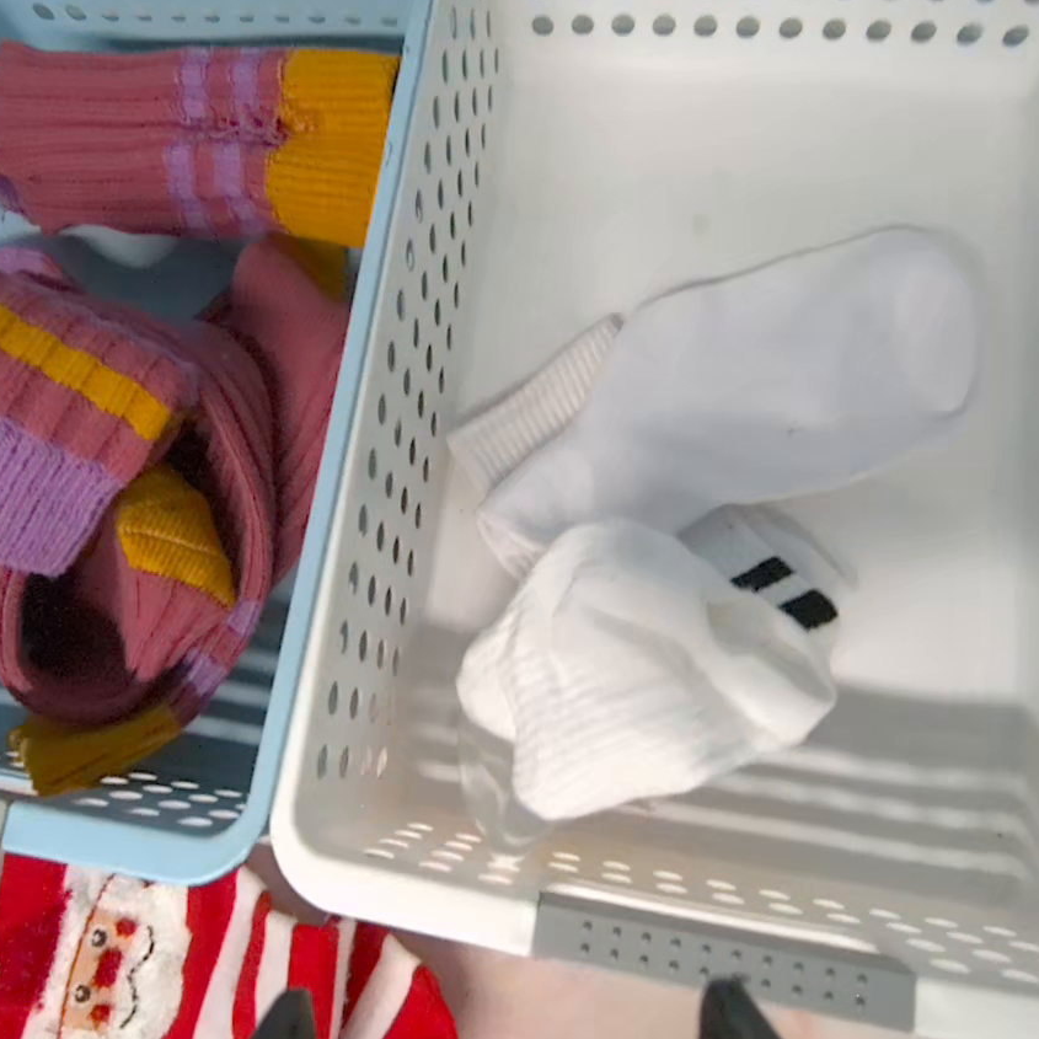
To fit around the white sock at (791, 373), the fingers should spread 7.7 cm.
The longest measurement of the white sock at (791, 373) is around 15.4 cm.
